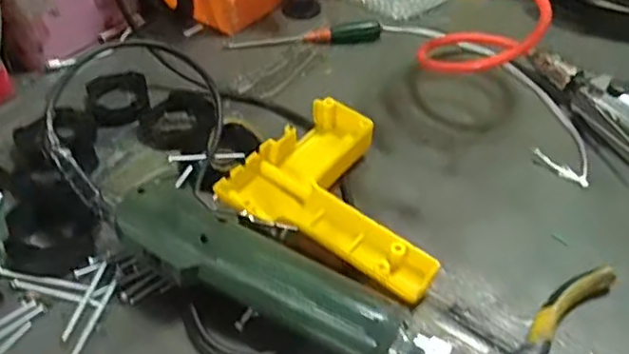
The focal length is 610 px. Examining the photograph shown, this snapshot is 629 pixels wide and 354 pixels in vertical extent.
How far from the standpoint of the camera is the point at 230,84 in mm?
530

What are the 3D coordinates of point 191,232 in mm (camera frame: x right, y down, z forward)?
(-72, 32, 354)

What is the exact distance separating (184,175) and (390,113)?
0.177m

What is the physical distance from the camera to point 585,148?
0.476 meters

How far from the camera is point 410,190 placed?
17.38 inches

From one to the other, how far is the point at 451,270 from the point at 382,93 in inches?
7.39

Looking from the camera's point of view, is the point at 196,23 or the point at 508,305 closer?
the point at 508,305

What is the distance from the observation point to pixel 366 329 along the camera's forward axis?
1.061ft

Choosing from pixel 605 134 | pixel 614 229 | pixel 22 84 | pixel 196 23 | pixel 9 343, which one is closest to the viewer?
pixel 9 343

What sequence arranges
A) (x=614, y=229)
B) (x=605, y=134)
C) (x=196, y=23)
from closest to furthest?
(x=614, y=229)
(x=605, y=134)
(x=196, y=23)

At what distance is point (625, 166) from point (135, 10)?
461mm

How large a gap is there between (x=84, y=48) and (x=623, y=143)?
47.2cm

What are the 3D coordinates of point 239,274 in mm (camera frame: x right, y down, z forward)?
(-42, 55, 344)

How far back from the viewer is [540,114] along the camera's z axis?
19.83 inches

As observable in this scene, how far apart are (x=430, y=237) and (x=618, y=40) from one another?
1.044 feet

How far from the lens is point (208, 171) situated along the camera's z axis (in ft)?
1.429

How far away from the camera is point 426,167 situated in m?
0.459

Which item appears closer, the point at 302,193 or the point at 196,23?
the point at 302,193

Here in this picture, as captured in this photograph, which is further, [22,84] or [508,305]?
[22,84]

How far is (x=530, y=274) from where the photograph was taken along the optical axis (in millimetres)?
392

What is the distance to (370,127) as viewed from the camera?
443 millimetres

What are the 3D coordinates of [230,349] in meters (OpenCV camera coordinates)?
(-0.048, 0.098, 0.346)

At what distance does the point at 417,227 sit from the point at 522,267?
0.237ft
